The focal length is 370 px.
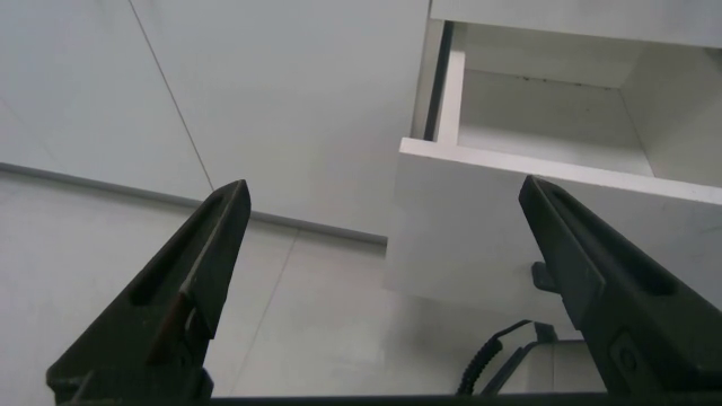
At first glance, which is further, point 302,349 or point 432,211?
point 302,349

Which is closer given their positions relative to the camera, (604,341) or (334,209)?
(604,341)

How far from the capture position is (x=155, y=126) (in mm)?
644

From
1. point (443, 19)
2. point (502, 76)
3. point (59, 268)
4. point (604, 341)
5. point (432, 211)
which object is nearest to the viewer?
point (604, 341)

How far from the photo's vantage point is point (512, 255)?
1.066 ft

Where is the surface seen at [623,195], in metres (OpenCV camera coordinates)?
(0.186, -0.005, 0.256)

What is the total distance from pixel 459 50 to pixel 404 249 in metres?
0.25

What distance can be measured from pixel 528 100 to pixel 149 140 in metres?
0.67

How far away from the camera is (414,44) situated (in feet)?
1.44

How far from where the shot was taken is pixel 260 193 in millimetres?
718

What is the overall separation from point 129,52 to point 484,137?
536mm

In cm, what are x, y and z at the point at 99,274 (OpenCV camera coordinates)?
(-57.0, 15.9, 81.3)

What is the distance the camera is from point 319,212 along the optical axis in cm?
71.8

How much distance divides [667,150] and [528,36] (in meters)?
0.26

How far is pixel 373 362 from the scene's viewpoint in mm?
698

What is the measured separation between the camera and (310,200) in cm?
69.7

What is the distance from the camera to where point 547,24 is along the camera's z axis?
1.266 feet
